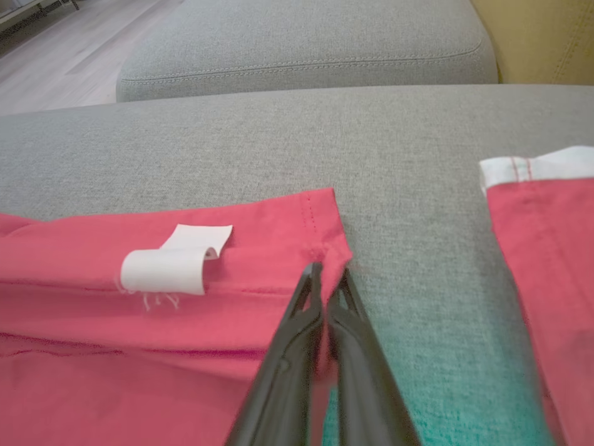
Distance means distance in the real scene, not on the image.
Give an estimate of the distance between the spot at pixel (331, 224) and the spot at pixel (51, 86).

183.1 centimeters

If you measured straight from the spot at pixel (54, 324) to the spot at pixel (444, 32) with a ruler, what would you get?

47.1 centimeters

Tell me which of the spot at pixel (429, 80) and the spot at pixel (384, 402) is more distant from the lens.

the spot at pixel (429, 80)

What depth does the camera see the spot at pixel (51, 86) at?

146.5 centimeters

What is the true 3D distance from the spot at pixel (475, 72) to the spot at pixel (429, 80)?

6.0 centimeters

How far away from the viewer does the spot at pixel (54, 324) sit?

12.6 centimeters

